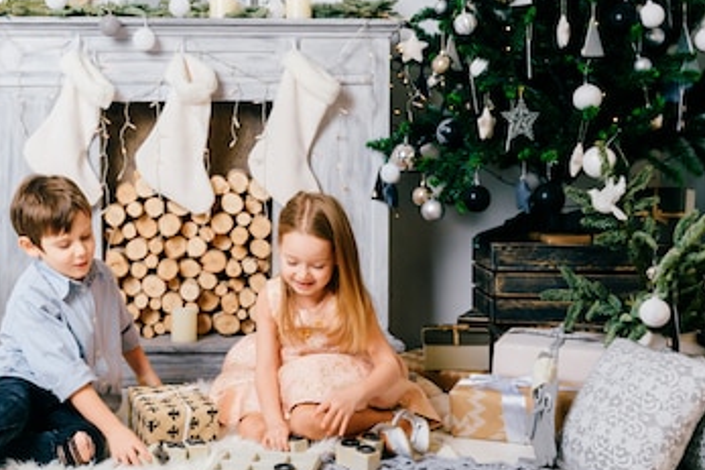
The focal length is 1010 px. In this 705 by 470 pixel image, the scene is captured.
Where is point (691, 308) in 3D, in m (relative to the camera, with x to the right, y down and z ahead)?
(0.89, 0.19, 2.75)

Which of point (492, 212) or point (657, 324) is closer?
point (657, 324)

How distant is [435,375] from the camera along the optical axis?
3.15 m

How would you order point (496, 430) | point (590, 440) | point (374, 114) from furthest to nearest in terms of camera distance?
1. point (374, 114)
2. point (496, 430)
3. point (590, 440)

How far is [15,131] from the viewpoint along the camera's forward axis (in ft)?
10.3

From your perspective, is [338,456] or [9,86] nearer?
[338,456]

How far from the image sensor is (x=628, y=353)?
7.88 feet

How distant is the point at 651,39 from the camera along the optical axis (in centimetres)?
303

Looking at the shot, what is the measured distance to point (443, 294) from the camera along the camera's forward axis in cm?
380

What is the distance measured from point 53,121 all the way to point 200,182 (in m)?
0.50

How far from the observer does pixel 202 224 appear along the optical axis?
10.9ft

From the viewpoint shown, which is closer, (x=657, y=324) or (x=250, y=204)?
(x=657, y=324)

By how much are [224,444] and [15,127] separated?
130 cm

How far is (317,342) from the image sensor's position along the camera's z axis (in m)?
2.65

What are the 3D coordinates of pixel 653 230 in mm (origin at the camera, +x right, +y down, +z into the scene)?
(809, -12, 2789)

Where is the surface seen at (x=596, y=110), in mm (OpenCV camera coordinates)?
(702, -360, 2963)

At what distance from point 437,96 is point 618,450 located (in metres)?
1.82

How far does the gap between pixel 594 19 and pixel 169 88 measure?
1.33 meters

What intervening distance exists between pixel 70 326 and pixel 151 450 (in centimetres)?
37

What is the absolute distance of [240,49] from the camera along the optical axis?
325cm

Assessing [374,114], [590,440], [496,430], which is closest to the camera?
[590,440]

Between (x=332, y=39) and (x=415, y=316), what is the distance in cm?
112

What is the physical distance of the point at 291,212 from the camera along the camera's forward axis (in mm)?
2524
